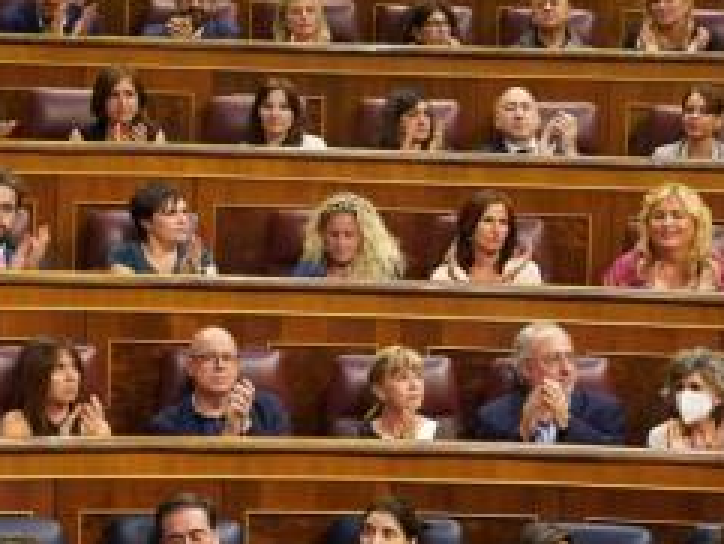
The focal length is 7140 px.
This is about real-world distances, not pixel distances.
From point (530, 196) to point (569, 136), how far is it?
84 cm

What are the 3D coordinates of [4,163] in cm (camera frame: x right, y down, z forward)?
(-81, -24, 1608)

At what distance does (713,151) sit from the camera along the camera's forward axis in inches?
660

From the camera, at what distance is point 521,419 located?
13.9m

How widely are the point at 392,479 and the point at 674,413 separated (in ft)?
2.85

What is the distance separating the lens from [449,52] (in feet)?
58.7

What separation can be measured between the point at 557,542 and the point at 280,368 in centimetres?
229

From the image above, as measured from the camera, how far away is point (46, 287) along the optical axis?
47.7ft

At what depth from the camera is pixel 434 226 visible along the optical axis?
1607 centimetres

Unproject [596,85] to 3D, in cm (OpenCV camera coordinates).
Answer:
(59, -47, 1789)

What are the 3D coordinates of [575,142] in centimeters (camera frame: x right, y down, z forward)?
(52, -31, 1736)

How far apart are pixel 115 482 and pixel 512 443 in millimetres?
885

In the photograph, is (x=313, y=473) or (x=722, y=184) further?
(x=722, y=184)

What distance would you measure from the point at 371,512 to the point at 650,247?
288 centimetres

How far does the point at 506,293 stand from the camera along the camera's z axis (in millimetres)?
14656

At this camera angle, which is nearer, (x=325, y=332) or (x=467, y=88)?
(x=325, y=332)

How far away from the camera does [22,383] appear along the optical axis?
13763 millimetres

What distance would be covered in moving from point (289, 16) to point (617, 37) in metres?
2.07

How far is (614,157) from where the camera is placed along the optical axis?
659 inches

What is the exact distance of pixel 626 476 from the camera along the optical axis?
517 inches
